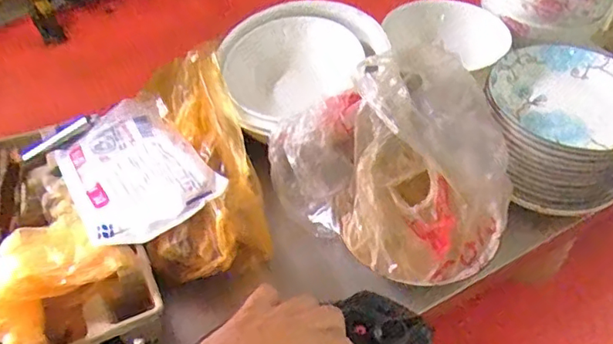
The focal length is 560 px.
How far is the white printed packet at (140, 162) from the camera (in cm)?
66.9
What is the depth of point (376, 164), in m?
0.601
